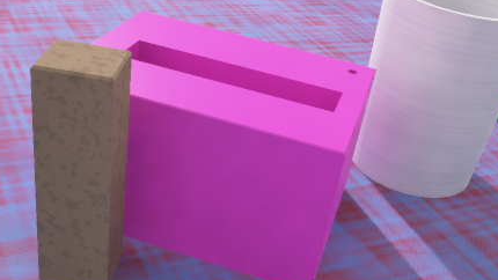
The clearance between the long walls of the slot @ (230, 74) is 1.9 centimetres.
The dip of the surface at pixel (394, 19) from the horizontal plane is 88 deg.
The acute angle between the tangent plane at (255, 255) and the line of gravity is 0 deg.
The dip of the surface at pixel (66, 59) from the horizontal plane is 0 deg.
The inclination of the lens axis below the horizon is 29 deg.
